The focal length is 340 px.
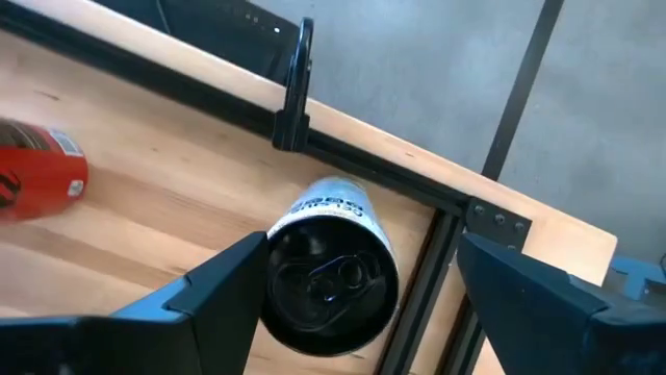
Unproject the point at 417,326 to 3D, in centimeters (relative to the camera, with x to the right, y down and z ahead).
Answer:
(6.6, 11.6, 28.4)

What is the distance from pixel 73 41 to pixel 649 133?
1804 millimetres

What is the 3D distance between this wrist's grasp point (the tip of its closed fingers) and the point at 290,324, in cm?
4.0

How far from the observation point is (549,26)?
1260mm

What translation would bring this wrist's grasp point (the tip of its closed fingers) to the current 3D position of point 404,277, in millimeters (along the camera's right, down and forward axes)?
(46, 58, 186)

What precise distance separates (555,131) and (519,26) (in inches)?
16.24

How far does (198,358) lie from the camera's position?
61mm

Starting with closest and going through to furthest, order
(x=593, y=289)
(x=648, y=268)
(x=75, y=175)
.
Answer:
(x=593, y=289)
(x=75, y=175)
(x=648, y=268)

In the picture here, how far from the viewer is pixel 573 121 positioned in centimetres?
127.7

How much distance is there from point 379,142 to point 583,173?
1352 mm

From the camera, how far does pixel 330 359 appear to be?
284 millimetres

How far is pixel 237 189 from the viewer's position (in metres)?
0.269

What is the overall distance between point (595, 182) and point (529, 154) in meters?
0.313

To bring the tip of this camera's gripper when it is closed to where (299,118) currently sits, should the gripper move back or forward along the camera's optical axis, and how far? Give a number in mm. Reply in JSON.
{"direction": "forward", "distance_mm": 132}

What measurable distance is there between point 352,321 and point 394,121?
110.0 centimetres

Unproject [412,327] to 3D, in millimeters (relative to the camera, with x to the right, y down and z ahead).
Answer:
(61, 117, 285)

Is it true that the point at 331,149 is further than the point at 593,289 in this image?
Yes

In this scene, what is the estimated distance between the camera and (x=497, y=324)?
3.31 inches

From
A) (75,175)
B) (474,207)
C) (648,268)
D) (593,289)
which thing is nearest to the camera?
(593,289)

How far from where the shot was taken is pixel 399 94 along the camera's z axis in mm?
1168

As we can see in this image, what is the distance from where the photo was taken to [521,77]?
4.068 ft

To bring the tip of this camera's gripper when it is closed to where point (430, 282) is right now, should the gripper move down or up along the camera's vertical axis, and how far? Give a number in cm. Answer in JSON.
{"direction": "down", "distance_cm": 6.1}

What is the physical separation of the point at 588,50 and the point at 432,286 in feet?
4.808

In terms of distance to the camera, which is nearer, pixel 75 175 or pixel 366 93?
pixel 75 175

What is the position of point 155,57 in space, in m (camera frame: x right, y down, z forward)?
(-0.135, -0.096, 0.246)

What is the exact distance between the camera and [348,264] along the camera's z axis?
0.119 meters
